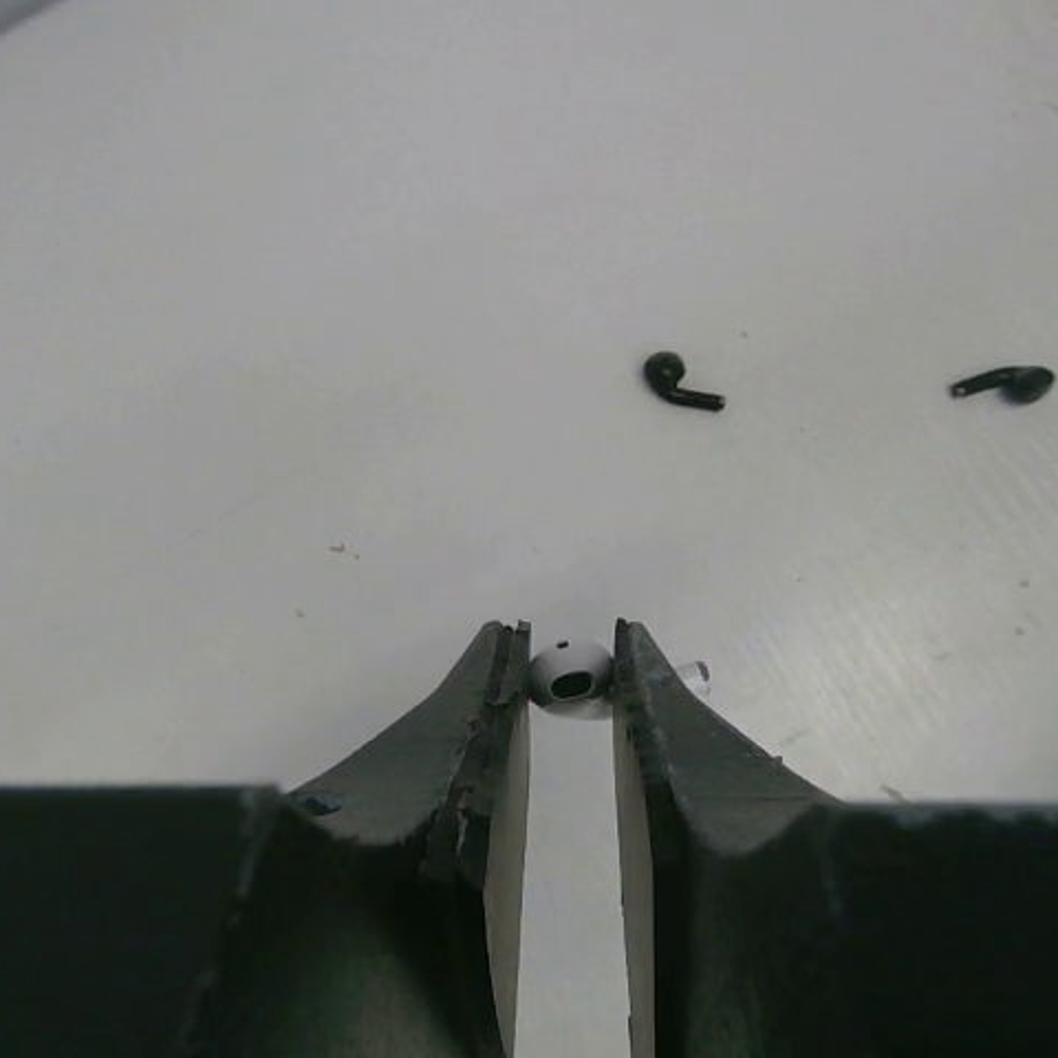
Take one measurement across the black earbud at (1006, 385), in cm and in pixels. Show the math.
Physical size ≈ 3.4 cm
Edges: (953, 385), (1052, 385)
Apparent size = 1052 - 953 = 99 px
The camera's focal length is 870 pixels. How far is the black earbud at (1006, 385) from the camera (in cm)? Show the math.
Depth = focal length * physical size / apparent size = 870 * 3.4 / 99 = 29.9 cm
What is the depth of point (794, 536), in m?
0.30
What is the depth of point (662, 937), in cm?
7.3
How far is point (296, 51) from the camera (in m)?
0.36
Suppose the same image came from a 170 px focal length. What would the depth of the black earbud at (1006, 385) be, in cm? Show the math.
Depth = focal length * physical size / apparent size = 170 * 3.4 / 99 = 5.8 cm
